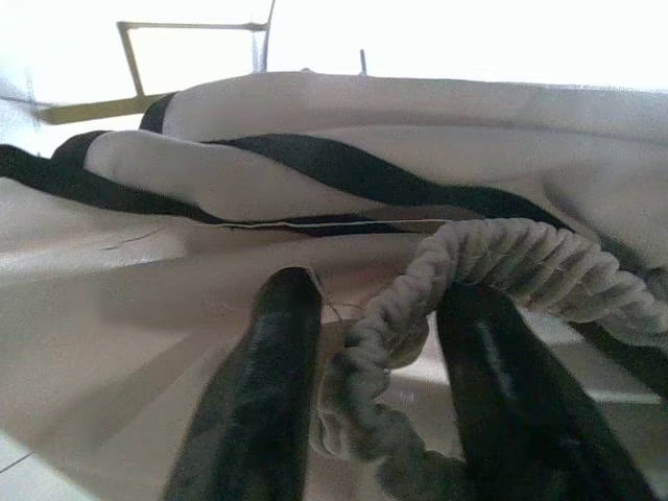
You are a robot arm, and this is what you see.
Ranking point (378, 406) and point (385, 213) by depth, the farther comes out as point (385, 213).
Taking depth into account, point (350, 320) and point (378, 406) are 0.017 m apart.
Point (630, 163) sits 0.091 m from the camera.
